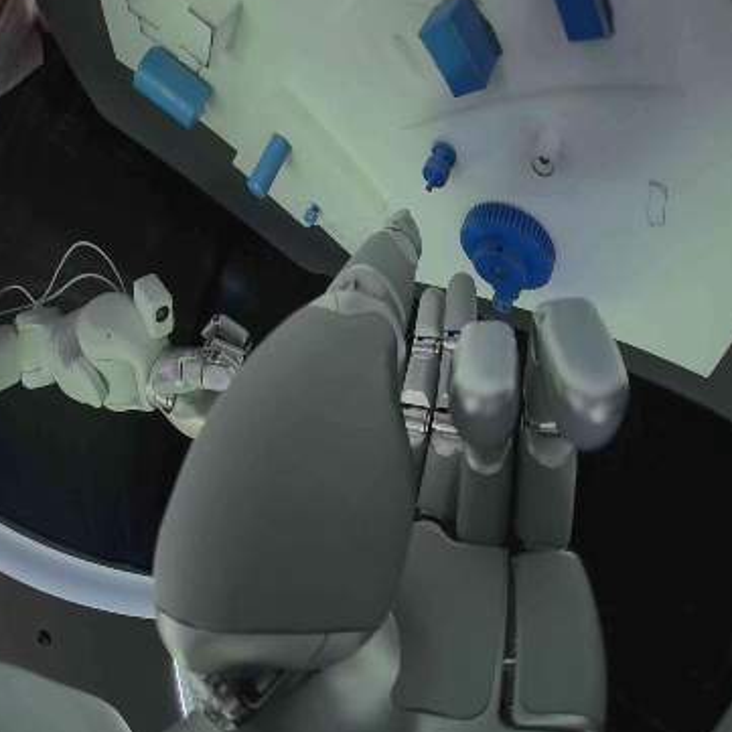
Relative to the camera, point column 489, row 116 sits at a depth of 91 millimeters.
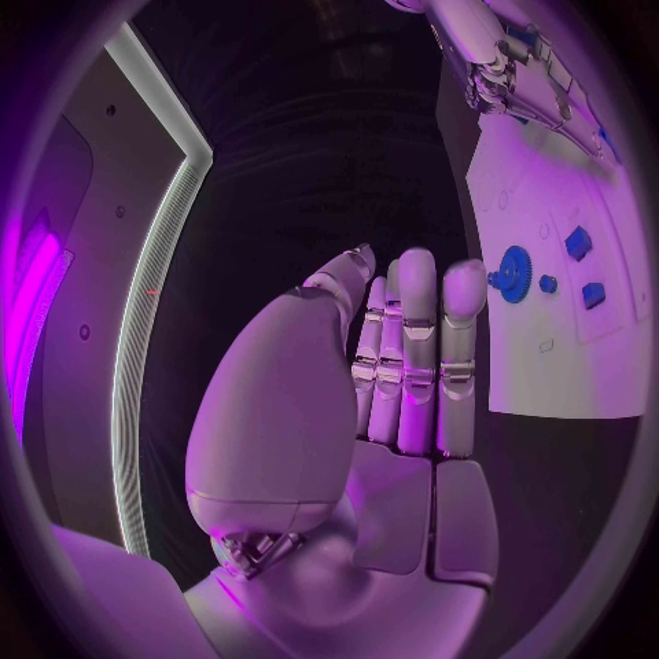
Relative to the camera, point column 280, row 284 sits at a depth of 793 millimeters.
